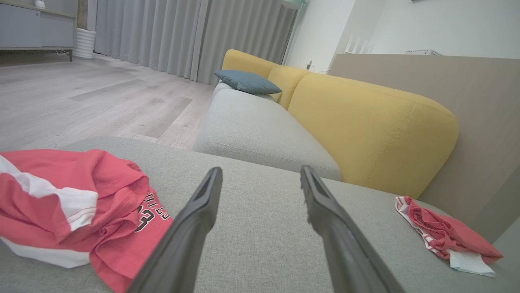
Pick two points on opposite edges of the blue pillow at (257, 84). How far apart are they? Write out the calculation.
Actual size: about 64.4 cm
Opposite edges: (214, 72), (281, 91)
Size in pixels = sqrt((281 - 214)^2 + (91 - 72)^2) = 70 px
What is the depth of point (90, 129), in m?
1.078
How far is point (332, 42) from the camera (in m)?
1.859
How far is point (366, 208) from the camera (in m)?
0.437
